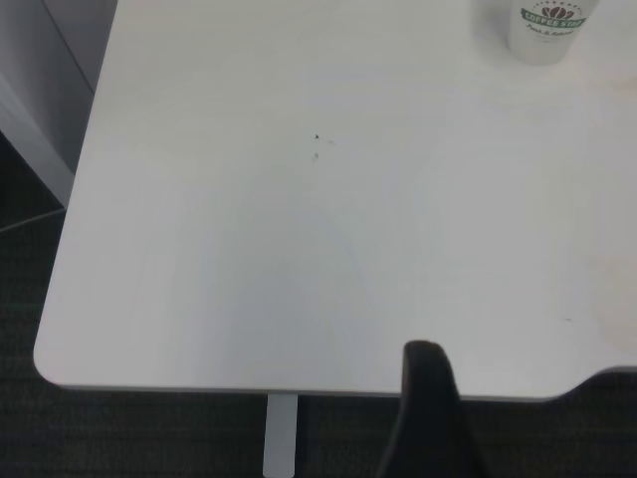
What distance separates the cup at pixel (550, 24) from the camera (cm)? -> ~54.4 centimeters.
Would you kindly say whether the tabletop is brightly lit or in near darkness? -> Brightly lit
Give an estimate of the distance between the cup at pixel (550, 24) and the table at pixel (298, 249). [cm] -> ~30.0 centimeters.
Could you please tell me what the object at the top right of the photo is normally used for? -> Holding drinks such as coffee
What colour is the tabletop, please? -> White
